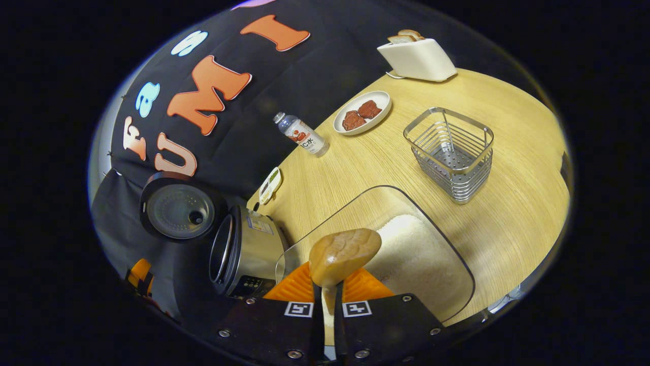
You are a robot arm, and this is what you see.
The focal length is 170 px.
**Question:** Of pixel (311, 92) and pixel (279, 72), which sits deeper in the scene?
1: pixel (311, 92)
2: pixel (279, 72)
**Answer:** 1

**Question:** the depth at pixel (302, 280)?
1: 9.6 centimeters
2: 5.3 centimeters
**Answer:** 1

**Question:** Find the depth of pixel (214, 195).
1: 362.3 centimeters
2: 34.1 centimeters
3: 164.8 centimeters
4: 74.9 centimeters
**Answer:** 2

**Question:** the camera and pixel (380, 94) less than 20 centimeters apart?
1: Yes
2: No
**Answer:** 2

**Question:** Looking at this photo, is pixel (205, 134) or pixel (382, 166) farther from where the picture was taken?
1: pixel (382, 166)
2: pixel (205, 134)
**Answer:** 2

**Question:** I want to know how far pixel (279, 72) is from pixel (311, 92).
1: 7.9 centimeters
2: 35.0 centimeters
3: 16.6 centimeters
**Answer:** 3

**Question:** What is the direct line distance between pixel (214, 195) and pixel (380, 94)?
1: 35.8 centimeters
2: 14.4 centimeters
3: 56.5 centimeters
4: 22.7 centimeters
**Answer:** 3

